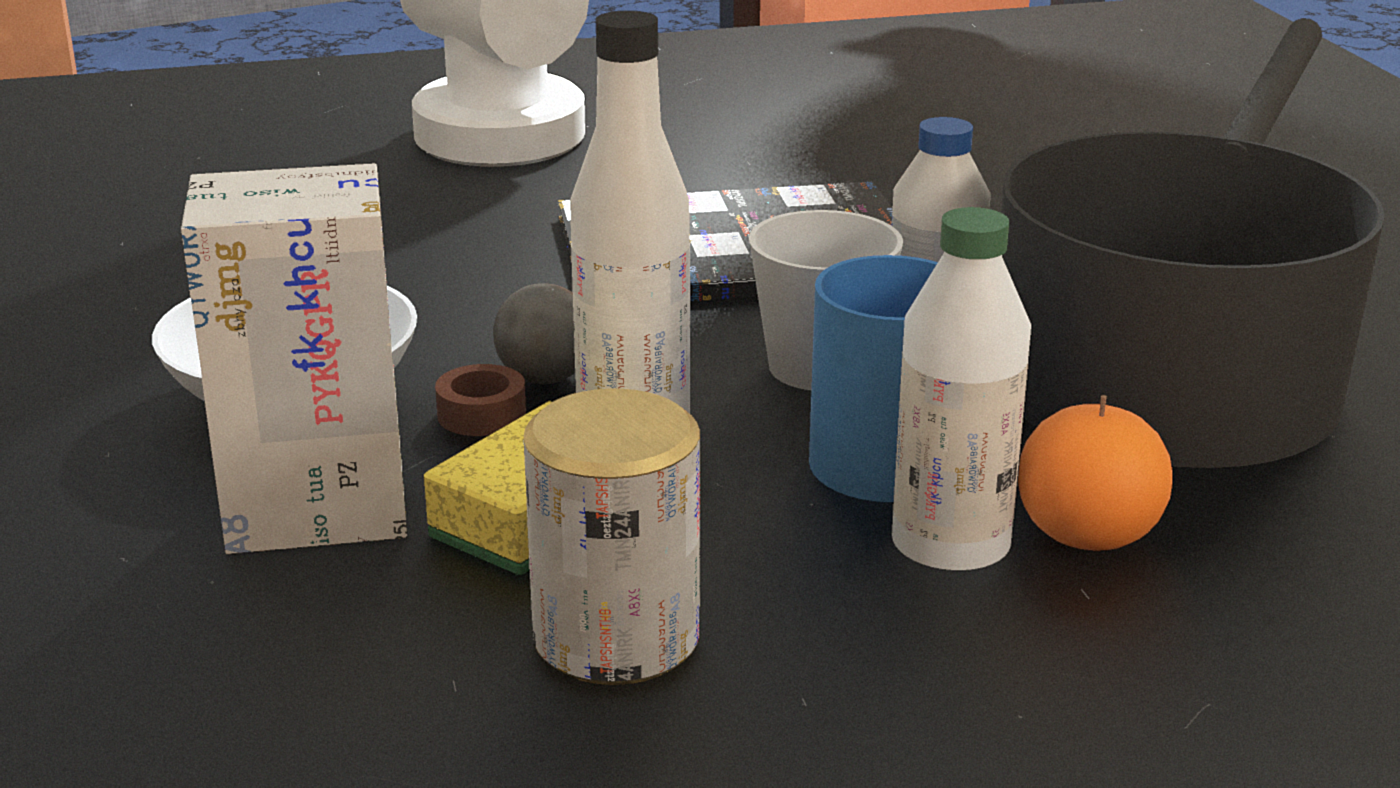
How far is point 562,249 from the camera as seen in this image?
122.2 centimetres

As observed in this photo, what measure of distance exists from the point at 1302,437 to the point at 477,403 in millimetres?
438

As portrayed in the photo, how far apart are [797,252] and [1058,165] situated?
0.525 feet

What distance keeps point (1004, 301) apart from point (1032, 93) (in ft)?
2.381

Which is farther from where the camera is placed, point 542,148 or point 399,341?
point 542,148

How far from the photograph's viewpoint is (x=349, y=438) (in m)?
0.873

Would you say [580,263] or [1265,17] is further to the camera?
[1265,17]

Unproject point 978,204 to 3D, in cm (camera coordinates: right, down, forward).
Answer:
(15.8, -10.7, 104.6)

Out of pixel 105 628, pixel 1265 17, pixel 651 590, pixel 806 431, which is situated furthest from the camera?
pixel 1265 17

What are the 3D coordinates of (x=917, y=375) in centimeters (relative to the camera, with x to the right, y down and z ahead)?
(9.9, -0.8, 84.5)

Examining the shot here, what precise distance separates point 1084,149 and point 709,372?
256 mm

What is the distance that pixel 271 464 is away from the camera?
2.860 feet

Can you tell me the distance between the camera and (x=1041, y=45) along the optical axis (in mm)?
1630

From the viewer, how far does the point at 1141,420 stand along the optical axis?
882 millimetres

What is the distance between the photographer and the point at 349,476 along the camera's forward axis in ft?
2.894

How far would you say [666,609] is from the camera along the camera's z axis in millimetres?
785

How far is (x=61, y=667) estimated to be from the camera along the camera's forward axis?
80.9cm
